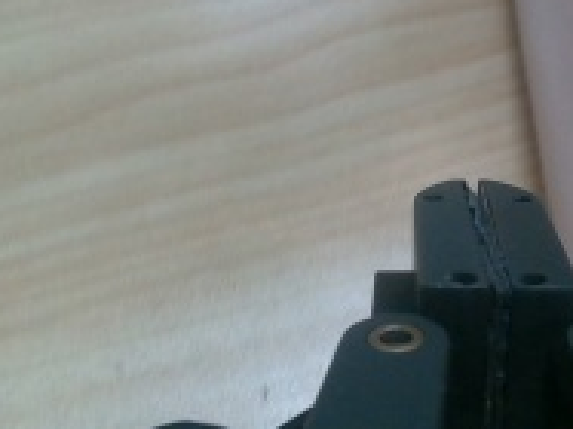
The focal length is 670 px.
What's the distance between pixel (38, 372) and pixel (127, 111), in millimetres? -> ~64 millimetres
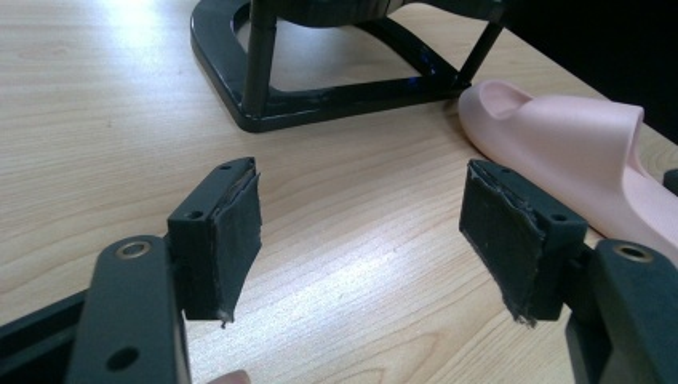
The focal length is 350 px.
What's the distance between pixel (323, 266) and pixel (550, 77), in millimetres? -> ~489 millimetres
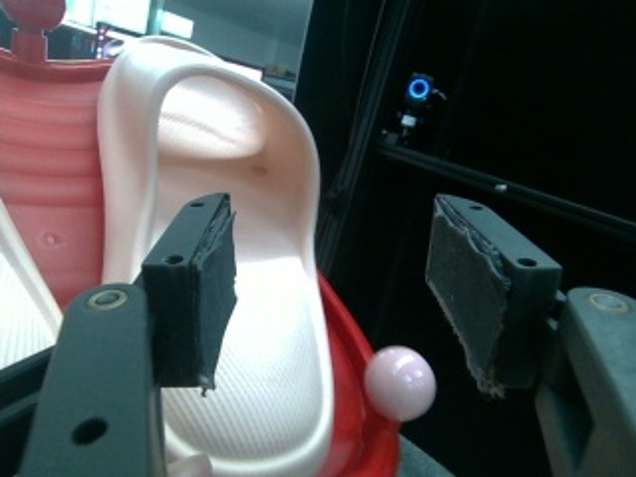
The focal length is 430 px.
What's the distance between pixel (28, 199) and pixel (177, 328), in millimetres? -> ~162 millimetres
